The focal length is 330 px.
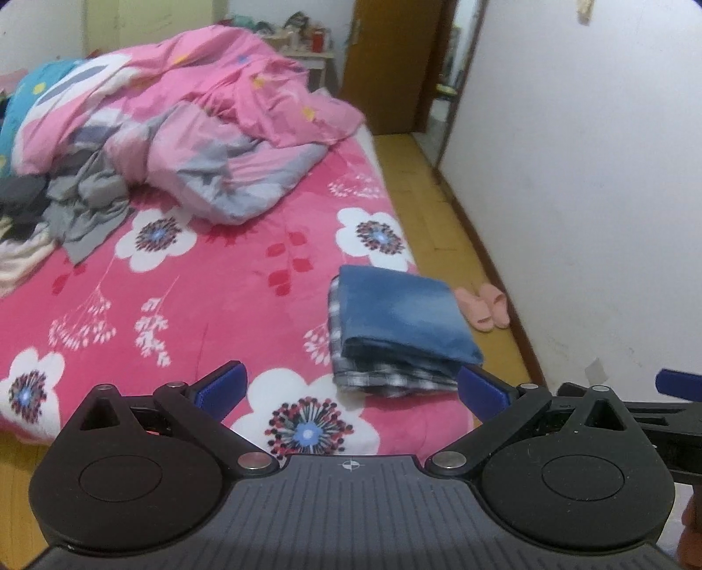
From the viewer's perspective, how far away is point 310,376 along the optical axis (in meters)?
0.561

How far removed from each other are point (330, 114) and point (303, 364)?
0.982 metres

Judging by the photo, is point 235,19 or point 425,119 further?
point 425,119

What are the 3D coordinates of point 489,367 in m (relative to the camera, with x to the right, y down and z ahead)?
(0.547, 0.313, 1.211)

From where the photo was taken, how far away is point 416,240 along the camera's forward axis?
1.654 metres

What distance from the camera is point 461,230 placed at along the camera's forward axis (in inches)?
70.35

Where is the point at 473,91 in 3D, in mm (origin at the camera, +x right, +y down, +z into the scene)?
(710, -1160, 1591)

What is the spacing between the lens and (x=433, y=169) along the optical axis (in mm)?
2203

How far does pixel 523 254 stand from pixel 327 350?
1.086 metres

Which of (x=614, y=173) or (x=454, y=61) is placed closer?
(x=614, y=173)

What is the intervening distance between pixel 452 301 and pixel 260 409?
0.405m

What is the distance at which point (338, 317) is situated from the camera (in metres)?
0.551

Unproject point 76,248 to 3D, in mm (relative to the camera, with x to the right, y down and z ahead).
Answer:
(-759, -110, 666)

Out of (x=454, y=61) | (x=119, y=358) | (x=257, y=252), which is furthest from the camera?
(x=454, y=61)

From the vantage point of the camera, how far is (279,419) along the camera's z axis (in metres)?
0.500

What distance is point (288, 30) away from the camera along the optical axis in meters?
1.847

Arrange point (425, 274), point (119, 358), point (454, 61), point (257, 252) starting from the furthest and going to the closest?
point (454, 61) > point (425, 274) > point (257, 252) > point (119, 358)

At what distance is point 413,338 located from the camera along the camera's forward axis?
1.657 ft

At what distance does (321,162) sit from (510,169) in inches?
35.70

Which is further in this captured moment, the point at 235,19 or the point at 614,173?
the point at 235,19

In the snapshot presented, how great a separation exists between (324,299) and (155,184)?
1.860 ft

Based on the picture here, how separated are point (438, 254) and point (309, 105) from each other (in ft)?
3.122

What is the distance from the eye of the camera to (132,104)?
2.437 feet
